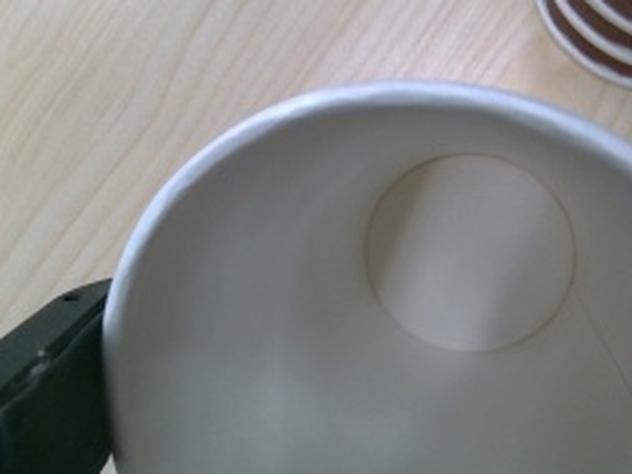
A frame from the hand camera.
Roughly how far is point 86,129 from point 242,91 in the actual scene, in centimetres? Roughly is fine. My estimate is 6 cm.
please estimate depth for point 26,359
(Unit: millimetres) It's roughly 66 mm from the lens.
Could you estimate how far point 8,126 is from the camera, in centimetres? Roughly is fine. Roughly 22 cm from the viewpoint.
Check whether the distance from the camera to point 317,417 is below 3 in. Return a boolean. False
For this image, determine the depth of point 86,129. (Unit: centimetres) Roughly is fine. Close to 21 cm.
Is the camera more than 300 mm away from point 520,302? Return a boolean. False
